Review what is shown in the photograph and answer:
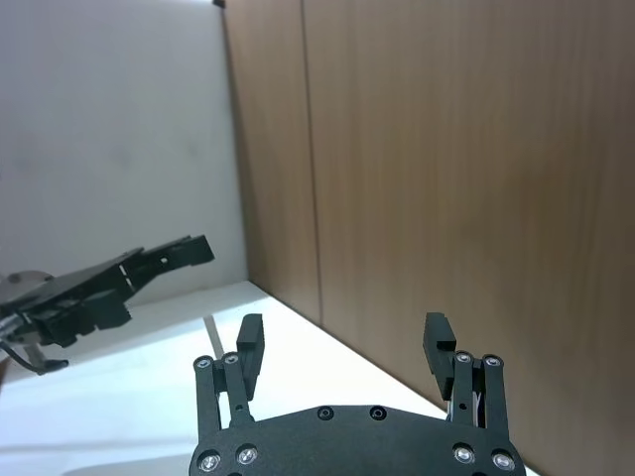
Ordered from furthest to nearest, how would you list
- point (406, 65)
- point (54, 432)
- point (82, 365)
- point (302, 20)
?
point (82, 365), point (302, 20), point (54, 432), point (406, 65)

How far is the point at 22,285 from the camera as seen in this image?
0.286 meters

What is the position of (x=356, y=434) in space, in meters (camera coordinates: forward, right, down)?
(0.116, 0.011, 0.059)

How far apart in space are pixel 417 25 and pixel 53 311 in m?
0.425

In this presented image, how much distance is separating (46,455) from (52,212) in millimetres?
476

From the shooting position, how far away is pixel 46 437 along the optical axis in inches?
19.39

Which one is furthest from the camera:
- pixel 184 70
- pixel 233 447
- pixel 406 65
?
pixel 184 70

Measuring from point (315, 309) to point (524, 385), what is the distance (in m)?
0.423

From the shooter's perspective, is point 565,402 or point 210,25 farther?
point 210,25

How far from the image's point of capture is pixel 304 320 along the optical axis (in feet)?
2.574

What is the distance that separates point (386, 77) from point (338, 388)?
0.424 m

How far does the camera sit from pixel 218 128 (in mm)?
903

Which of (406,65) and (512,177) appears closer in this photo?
(512,177)

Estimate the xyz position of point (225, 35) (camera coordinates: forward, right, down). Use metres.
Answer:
(0.855, -0.207, -0.449)

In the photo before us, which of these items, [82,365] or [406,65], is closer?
[406,65]

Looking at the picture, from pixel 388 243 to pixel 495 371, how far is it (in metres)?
0.396

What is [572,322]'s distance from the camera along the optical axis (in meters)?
0.339

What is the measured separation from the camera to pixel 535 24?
0.317 metres

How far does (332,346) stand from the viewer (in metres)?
0.678

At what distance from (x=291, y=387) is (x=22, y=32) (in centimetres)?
76.2

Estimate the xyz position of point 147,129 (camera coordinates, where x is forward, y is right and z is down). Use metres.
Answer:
(0.822, -0.364, -0.231)

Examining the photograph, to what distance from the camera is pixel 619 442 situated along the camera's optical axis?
32.5 cm

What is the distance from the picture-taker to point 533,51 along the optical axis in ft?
1.059
